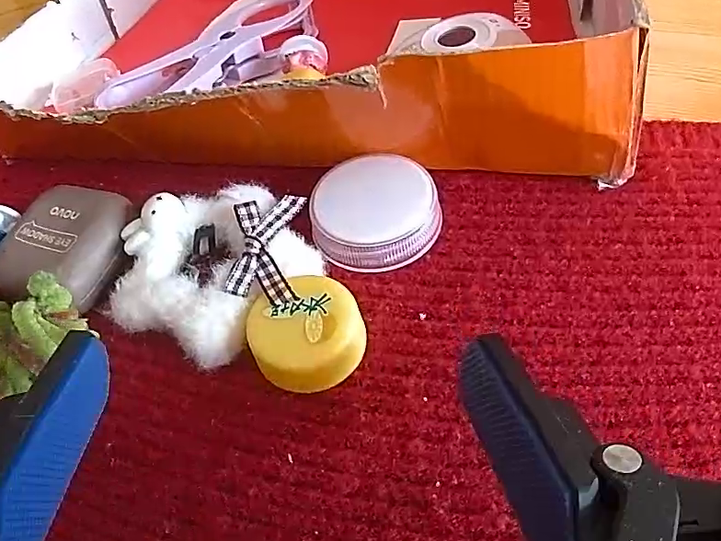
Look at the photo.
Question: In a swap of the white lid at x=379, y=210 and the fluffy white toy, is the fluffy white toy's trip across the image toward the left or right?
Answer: right

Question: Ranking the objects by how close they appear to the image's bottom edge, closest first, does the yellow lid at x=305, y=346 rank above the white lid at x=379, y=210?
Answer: yes

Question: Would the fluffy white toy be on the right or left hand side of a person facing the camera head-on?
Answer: right

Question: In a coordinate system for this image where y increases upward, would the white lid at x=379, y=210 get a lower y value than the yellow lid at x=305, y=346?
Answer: no

